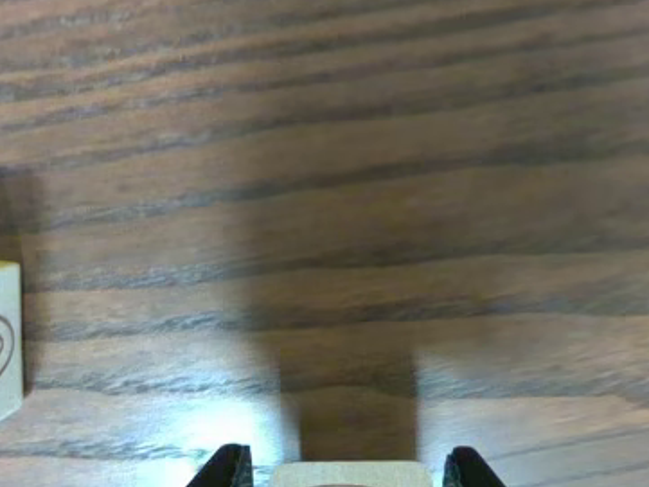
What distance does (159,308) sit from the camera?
12.0 centimetres

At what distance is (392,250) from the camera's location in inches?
4.59

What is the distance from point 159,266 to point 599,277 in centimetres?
8.9

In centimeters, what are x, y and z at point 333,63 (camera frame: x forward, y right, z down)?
(11.4, 0.2, -3.4)

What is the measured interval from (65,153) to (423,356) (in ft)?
0.271

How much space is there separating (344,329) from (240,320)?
2.1cm

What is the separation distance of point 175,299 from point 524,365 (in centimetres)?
7.3

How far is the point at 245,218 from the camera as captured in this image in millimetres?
118

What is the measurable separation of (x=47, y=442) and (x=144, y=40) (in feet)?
0.282

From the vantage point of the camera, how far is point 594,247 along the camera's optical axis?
0.375 ft

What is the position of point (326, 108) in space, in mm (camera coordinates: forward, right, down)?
(115, 0, -26)

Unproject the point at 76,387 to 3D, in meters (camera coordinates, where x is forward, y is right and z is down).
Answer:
(0.123, -0.052, 0.030)

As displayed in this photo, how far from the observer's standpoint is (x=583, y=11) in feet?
0.362

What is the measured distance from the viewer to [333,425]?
121 millimetres

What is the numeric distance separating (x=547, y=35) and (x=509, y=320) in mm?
56

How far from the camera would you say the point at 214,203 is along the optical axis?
0.118 m

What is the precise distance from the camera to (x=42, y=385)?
12.3cm

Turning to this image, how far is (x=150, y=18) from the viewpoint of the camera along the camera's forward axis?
11.5 centimetres
